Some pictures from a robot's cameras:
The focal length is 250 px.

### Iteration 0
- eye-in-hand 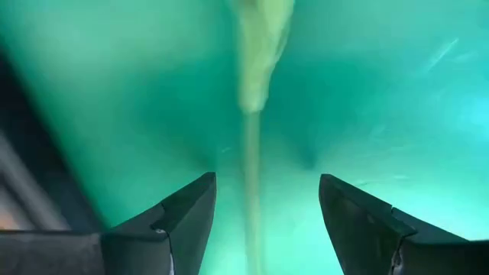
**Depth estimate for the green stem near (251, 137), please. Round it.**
Looks like 11 cm.


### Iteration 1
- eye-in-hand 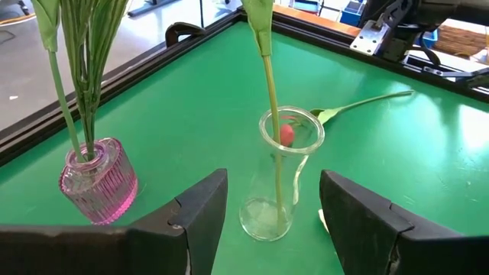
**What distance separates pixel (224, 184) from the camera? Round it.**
Approximately 10 cm.

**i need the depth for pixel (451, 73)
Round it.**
It's roughly 49 cm from the lens.

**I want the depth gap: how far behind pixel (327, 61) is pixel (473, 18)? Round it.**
Pixel (473, 18) is farther by 16 cm.

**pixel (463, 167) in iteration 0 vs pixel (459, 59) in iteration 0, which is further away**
Pixel (463, 167) in iteration 0 is further away.

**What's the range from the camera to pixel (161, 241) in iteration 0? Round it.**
The camera is 6 cm from pixel (161, 241) in iteration 0.

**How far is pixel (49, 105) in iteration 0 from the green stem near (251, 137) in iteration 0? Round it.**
They're about 8 cm apart.

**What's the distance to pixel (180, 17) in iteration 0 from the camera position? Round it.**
I'd estimate 9 cm.

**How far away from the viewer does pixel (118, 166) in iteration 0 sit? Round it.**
It's 11 cm away.

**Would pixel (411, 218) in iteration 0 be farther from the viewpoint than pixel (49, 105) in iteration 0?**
no

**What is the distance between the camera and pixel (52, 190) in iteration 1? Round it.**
That's 29 cm.

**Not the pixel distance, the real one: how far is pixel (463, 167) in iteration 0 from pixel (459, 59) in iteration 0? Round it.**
Close to 5 cm.

